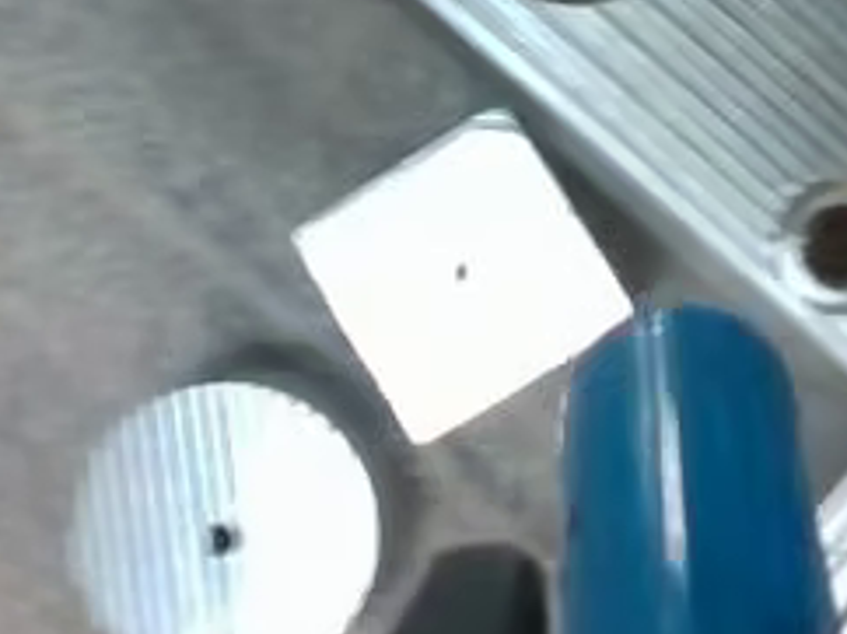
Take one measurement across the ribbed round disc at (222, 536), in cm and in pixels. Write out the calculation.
Physical size ~ 5.0 cm
Opposite edges: (78, 512), (375, 562)
Apparent size = sqrt((375 - 78)**2 + (562 - 512)**2) = 301 px
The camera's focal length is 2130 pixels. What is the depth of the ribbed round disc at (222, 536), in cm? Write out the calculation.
Depth = focal length * physical size / apparent size = 2130 * 5.0 / 301 = 35.4 cm
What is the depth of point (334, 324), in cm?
36.9
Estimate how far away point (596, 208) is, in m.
0.355
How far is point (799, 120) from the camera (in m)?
0.303
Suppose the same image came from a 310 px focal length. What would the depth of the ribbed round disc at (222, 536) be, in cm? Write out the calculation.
Depth = focal length * physical size / apparent size = 310 * 5.0 / 301 = 5.1 cm
